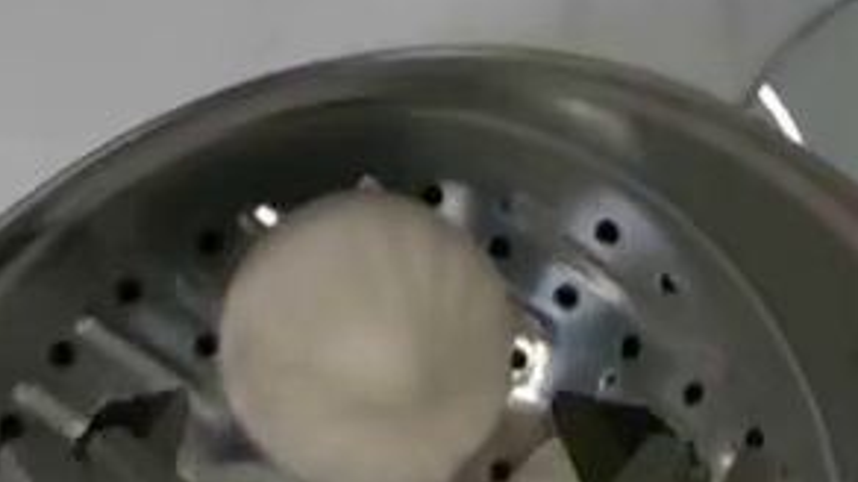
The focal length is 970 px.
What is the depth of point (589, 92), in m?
0.21
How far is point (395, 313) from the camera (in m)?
0.22
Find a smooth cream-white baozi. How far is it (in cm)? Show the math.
Pixel: (365, 339)
Edges: (260, 238), (474, 452)
Span in pixels = sqrt((474 - 260)^2 + (452 - 238)^2) = 303 px
Actual span ≈ 7.4 cm
Distance = focal length * actual span / span in pixels = 970 * 7.4 / 303 = 23.7 cm
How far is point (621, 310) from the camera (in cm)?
27.9
